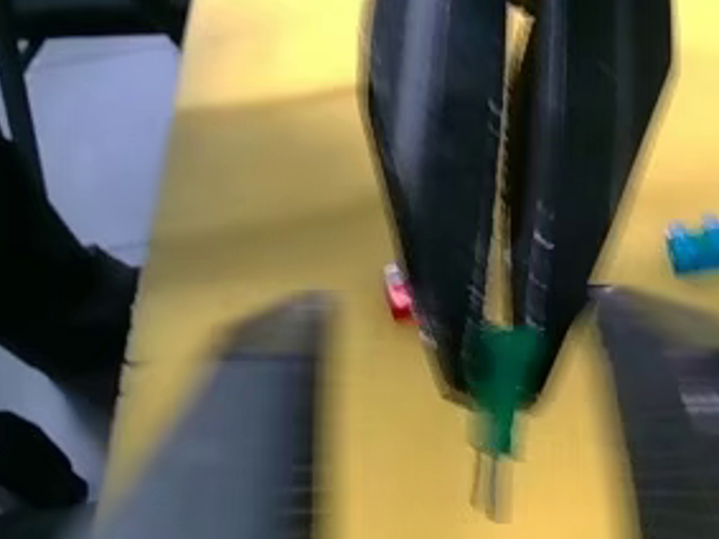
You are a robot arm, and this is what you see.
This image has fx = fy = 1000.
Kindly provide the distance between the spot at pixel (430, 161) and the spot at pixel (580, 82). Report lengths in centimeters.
Around 1.9 cm
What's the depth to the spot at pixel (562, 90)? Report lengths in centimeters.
Around 10.6 cm
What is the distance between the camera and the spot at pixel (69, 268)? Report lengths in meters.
Around 1.049 m
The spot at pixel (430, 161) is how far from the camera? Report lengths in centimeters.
Around 10.2 cm
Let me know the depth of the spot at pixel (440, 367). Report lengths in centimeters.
Around 9.9 cm
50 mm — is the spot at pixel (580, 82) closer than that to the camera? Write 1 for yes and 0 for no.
0
